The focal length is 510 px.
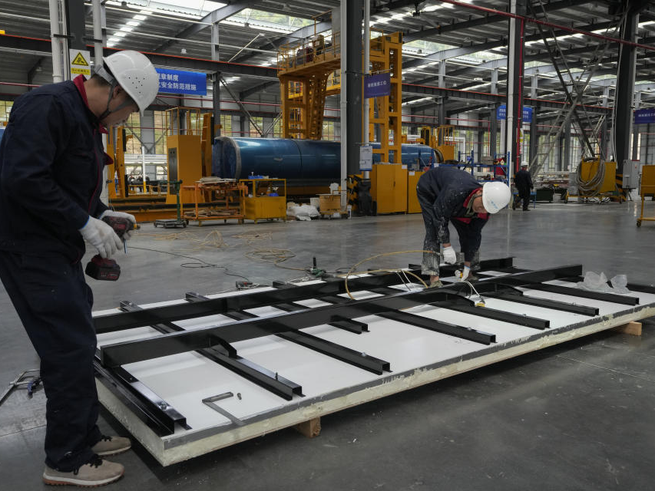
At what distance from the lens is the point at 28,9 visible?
56.4 ft

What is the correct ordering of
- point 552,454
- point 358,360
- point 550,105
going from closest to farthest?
point 552,454, point 358,360, point 550,105

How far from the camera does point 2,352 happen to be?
3.31m

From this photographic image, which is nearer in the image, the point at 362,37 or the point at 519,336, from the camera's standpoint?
the point at 519,336

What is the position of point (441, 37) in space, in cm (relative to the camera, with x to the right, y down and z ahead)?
(514, -937, 2295)

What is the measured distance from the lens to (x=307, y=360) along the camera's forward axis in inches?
108

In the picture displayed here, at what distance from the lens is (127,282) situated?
5.65 metres

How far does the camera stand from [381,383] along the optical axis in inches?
94.0

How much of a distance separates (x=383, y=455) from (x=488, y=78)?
3184 centimetres

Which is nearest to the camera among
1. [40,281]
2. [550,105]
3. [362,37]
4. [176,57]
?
[40,281]

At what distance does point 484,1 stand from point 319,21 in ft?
20.6

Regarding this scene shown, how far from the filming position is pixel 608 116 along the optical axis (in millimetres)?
31826

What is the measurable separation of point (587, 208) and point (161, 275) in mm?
17354

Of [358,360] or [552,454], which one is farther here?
[358,360]

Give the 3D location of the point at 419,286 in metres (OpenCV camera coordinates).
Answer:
(0.83, 0.37, 4.59)

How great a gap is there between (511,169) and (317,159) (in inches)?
272

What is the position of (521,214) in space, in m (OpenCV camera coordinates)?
(6.15, -0.99, 16.21)

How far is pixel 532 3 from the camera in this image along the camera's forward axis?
718 inches

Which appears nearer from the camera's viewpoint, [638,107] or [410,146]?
[410,146]

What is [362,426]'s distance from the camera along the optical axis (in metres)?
2.35

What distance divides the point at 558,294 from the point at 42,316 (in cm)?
392

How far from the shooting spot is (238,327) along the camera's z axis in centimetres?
293

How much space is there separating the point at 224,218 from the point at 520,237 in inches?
266
